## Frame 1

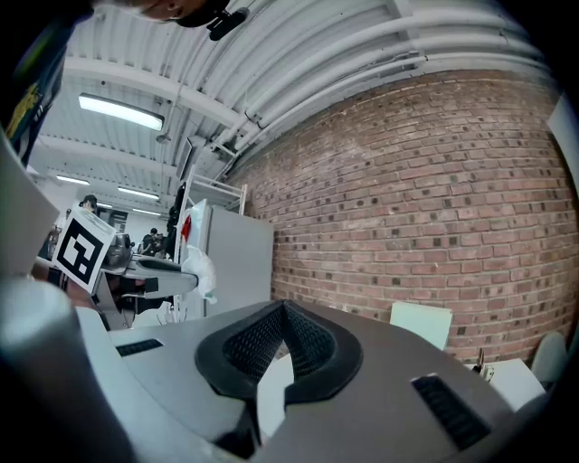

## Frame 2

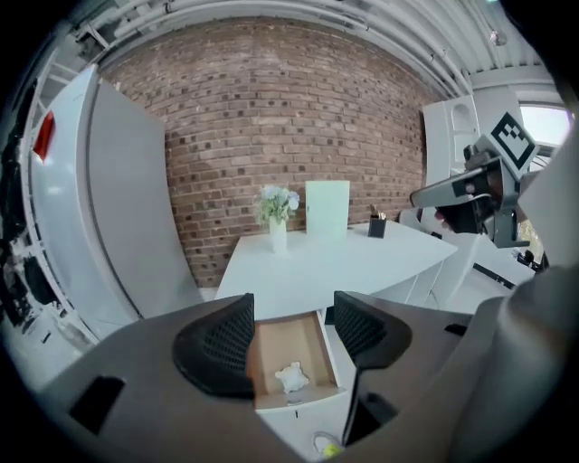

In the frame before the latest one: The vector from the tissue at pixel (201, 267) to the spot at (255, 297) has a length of 80.3 cm.
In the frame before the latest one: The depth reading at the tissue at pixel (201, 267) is 17.8 cm.
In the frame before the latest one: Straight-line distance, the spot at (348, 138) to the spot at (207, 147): 170.5 cm.
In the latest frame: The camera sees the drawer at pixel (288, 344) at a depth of 42.9 cm.
